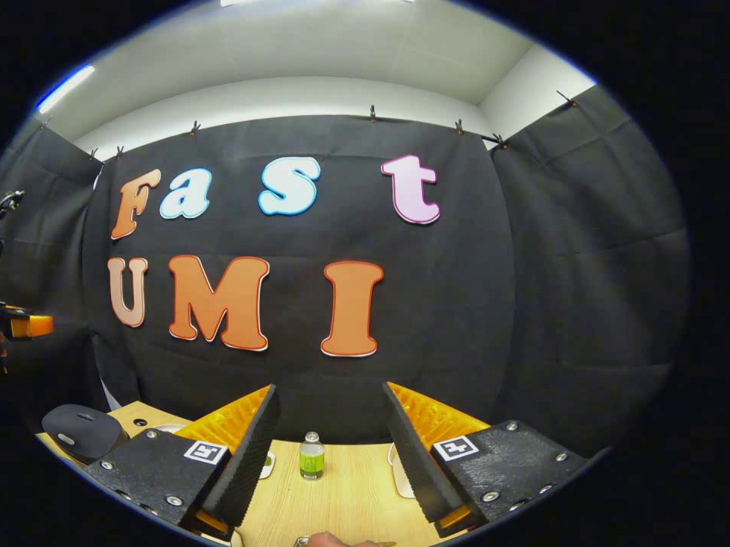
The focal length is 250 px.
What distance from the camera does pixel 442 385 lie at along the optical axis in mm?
653

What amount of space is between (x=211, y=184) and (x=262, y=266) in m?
0.400

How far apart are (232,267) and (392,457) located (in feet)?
2.641

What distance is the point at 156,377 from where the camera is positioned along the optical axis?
1.828 ft

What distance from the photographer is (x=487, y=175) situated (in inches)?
31.88

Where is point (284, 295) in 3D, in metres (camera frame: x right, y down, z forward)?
(-0.224, 0.071, 0.647)

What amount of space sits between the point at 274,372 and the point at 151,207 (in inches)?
32.67

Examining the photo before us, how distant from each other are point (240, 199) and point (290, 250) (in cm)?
26.1

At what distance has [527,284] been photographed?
2.285 ft

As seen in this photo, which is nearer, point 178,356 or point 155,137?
point 178,356

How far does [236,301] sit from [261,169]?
496mm

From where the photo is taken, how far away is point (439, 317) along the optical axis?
68.3cm

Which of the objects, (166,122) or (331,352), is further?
(166,122)

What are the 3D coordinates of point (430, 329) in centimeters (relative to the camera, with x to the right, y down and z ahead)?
(19.5, 18.1, 67.6)

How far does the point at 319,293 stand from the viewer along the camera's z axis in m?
0.661

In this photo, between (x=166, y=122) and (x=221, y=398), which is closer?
(x=221, y=398)

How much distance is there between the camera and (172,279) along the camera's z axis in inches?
23.77

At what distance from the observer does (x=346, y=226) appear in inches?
27.42

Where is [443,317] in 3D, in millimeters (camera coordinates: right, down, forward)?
(236, 143, 684)

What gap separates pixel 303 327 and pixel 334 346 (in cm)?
10.4

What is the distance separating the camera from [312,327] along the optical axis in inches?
25.47
